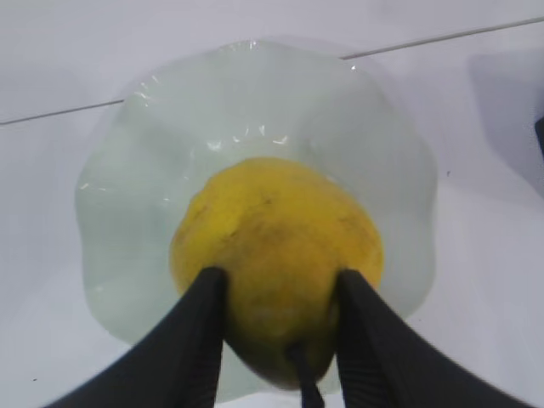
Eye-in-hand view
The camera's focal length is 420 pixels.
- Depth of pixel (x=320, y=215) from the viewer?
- 0.130 m.
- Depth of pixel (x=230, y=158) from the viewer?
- 0.314 m.
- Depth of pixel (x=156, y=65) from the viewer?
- 0.336 m.
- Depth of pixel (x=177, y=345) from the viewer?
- 0.080 m.
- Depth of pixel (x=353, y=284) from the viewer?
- 0.107 m.
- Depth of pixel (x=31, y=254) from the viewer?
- 0.306 m.
